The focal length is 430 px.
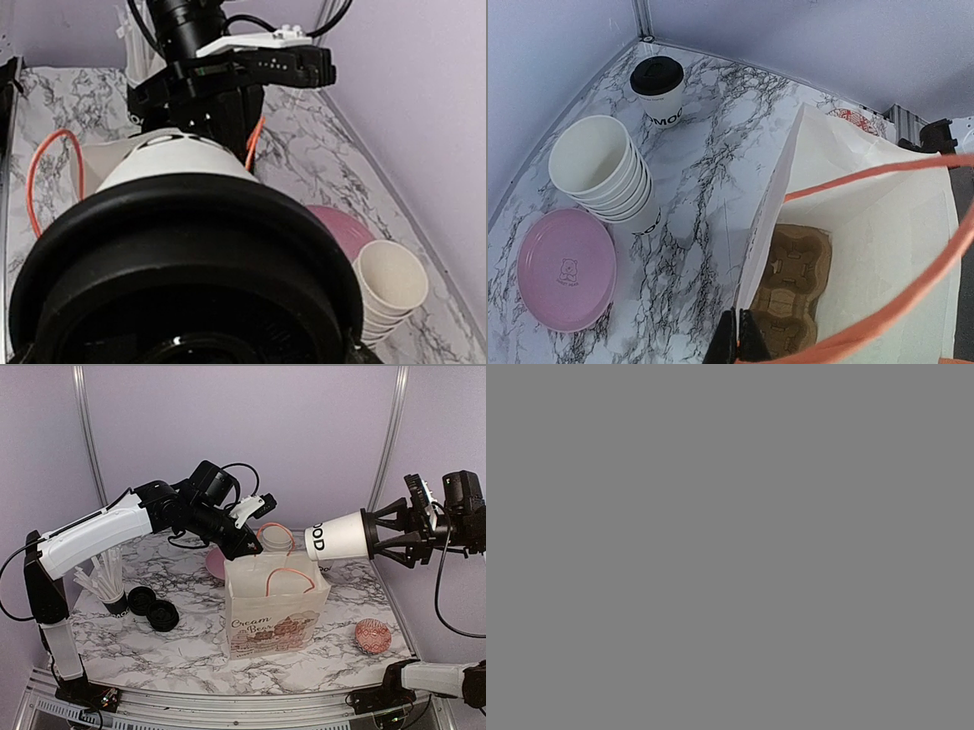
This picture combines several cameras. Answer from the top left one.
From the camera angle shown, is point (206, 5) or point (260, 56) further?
point (206, 5)

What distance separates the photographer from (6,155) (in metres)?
0.643

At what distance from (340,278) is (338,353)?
0.017 m

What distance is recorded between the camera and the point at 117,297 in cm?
7.6

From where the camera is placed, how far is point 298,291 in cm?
8.1

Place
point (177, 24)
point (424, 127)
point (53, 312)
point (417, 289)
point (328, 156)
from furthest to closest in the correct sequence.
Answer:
1. point (328, 156)
2. point (424, 127)
3. point (417, 289)
4. point (177, 24)
5. point (53, 312)

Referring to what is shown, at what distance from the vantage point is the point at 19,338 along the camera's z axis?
0.281 feet

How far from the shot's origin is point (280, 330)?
85 mm

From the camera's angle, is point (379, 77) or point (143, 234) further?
point (379, 77)

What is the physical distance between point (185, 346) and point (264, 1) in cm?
99.8

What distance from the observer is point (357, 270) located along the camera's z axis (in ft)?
1.374

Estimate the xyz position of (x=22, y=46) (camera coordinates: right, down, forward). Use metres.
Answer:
(-0.487, -0.301, 0.831)

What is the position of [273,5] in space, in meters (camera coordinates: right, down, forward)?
(0.082, -0.426, 0.979)

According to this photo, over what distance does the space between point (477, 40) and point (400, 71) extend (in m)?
0.207

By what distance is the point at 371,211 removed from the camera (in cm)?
79.0

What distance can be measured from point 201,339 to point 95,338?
22 mm

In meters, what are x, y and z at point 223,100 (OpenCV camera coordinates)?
(-0.013, -0.057, 0.298)

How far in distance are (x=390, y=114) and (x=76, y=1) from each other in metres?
0.715

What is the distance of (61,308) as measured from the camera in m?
0.074

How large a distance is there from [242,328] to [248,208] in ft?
0.081

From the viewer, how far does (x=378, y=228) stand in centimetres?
76.1

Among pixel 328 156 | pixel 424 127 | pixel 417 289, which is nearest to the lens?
pixel 417 289

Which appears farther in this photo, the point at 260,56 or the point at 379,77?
the point at 379,77
